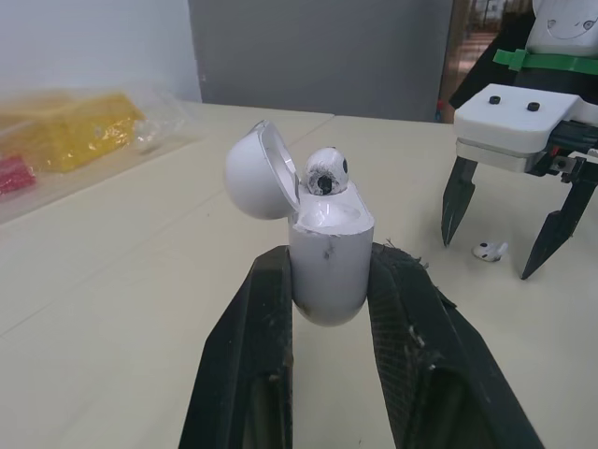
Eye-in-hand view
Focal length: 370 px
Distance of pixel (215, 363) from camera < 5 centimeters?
No

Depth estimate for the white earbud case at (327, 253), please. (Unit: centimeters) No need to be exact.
Approx. 8 centimeters

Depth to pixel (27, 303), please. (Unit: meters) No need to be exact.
Approx. 0.24 meters

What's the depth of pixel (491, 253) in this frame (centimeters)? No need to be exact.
Approx. 26 centimeters

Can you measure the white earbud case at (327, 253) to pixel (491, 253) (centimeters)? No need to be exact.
Approx. 22 centimeters

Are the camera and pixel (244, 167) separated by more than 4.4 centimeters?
Yes

